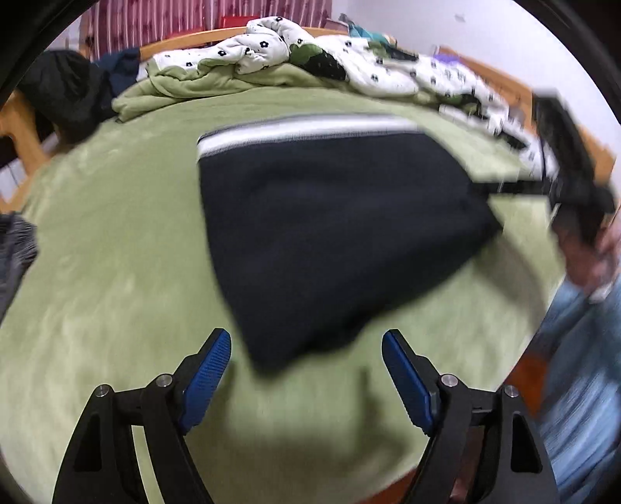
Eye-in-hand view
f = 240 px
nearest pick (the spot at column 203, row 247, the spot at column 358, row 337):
The spot at column 358, row 337.
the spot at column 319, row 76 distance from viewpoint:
0.587 meters.
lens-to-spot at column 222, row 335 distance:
0.107 meters.
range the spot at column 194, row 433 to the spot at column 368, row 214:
0.210 meters.
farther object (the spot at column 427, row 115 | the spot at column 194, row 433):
The spot at column 427, row 115.
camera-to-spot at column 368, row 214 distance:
0.192 meters.
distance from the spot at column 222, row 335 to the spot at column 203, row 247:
0.119 meters.
